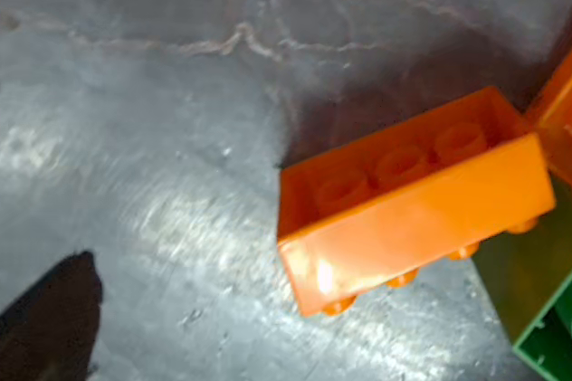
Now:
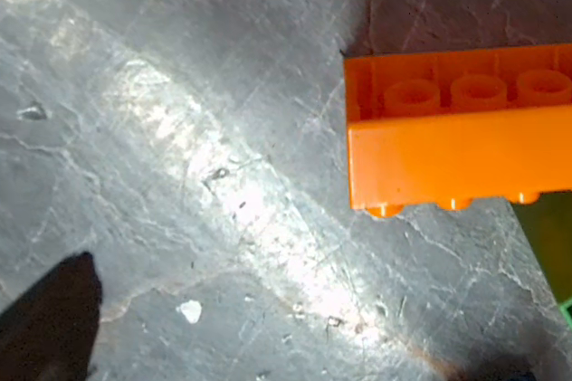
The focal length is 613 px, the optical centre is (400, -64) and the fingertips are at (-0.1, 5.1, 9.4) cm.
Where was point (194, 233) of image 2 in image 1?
[186, 379]
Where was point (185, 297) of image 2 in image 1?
out of view
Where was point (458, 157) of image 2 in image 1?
[393, 235]
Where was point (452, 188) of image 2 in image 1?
[397, 265]
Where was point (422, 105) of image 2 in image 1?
[350, 196]
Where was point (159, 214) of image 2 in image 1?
[149, 372]
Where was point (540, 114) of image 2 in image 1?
[455, 171]
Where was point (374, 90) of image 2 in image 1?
[306, 195]
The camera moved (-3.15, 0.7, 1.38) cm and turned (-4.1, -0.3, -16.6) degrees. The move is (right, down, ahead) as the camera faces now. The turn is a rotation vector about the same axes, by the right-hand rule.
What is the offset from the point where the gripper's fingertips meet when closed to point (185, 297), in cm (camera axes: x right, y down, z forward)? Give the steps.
Same point in image 1: out of view, so can't triangulate
Estimated depth ≈ 16.3 cm
Right of the camera ≈ -5.7 cm
Down from the camera ≈ 9.0 cm
From the fingertips = (right, down, depth) − fingertips = (-5.7, 9.0, 16.3) − (-0.1, 5.1, 9.4) = (-5.6, 3.9, 6.9) cm
Between the fingers? no
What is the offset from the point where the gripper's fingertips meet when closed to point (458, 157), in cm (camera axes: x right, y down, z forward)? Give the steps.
Same point in image 1: (393, 235)
Lens distortion: small
With the camera's turn undone = (393, 235) rotated by (4.1, 0.3, 16.6) degrees = (320, 170)
Disparity in x = 320 − 458 = -138 px
Pixels from centre = 320 − 400 = -80 px
Depth = (focal length × move right − pixels from centre × move ahead) / disparity = (613 × (-3.15) − (-80) × 1.38) / (-138) = (-1930.95 − (-110.4)) / (-138) = -1820.55 / (-138) = 13.2 cm
Right of the camera ≈ 1.3 cm
Down from the camera ≈ 4.5 cm
From the fingertips = (right, down, depth) − fingertips = (1.3, 4.5, 13.2) − (-0.1, 5.1, 9.4) = (1.4, -0.6, 3.8) cm
Between the fingers? no
